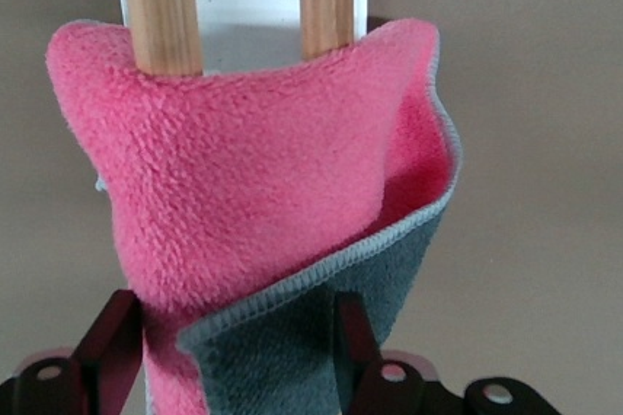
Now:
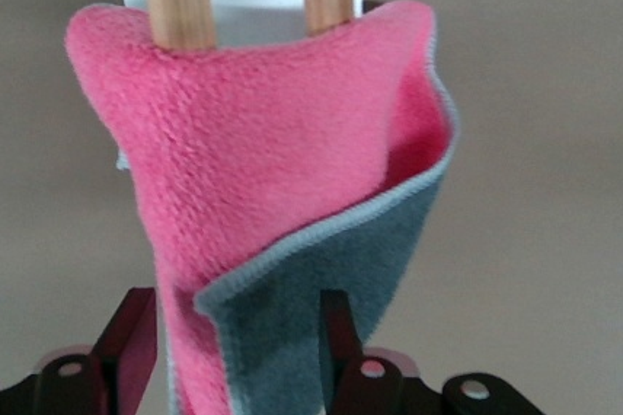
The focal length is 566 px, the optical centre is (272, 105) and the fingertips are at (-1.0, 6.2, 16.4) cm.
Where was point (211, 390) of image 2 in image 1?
out of view
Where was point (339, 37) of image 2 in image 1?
[336, 61]
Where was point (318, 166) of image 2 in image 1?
[312, 197]
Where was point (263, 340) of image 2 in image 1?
[250, 381]
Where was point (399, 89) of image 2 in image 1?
[399, 111]
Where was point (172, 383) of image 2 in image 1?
out of view
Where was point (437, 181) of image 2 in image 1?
[440, 212]
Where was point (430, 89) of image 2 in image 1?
[431, 112]
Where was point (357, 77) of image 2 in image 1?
[354, 104]
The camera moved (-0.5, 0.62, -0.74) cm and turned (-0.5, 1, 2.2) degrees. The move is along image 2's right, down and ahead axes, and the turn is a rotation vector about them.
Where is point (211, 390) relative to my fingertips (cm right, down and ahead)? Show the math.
Same point in image 1: out of view, so can't triangulate
Estimated depth ≈ 15.6 cm
Right of the camera = (x - centre x) * depth / focal length = (211 - 272) * 15.6 / 566 = -1.7 cm
Down from the camera = (y - centre y) * depth / focal length = (390 - 105) * 15.6 / 566 = 7.9 cm
Offset = (right, down, depth) - fingertips = (-1.7, 7.9, 15.6) - (-1.0, 6.2, 16.4) = (-0.7, 1.7, -0.8) cm
Between the fingers? maybe
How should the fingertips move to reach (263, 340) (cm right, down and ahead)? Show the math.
Same point in image 1: (250, 381)
Lens distortion: small
With the camera's turn undone = (250, 381) rotated by (0.5, -1, -2.2) degrees = (251, 376)
Disparity in y = 376 - 340 = 36 px
Pixels from centre = 376 - 105 = 271 px
Depth = (focal length * move down - pixels from centre * move ahead) / disparity = (566 * 0.62 - 271 * (-0.74)) / 36 = (350.92 - (-200.54)) / 36 = 551.46 / 36 = 15.3 cm
Right of the camera = (x - centre x) * depth / focal length = (263 - 272) * 15.3 / 566 = -0.2 cm
Down from the camera = (y - centre y) * depth / focal length = (340 - 105) * 15.3 / 566 = 6.4 cm
Offset = (right, down, depth) - fingertips = (-0.2, 6.4, 15.3) - (-1.0, 6.2, 16.4) = (0.8, 0.2, -1.1) cm
Between the fingers? yes
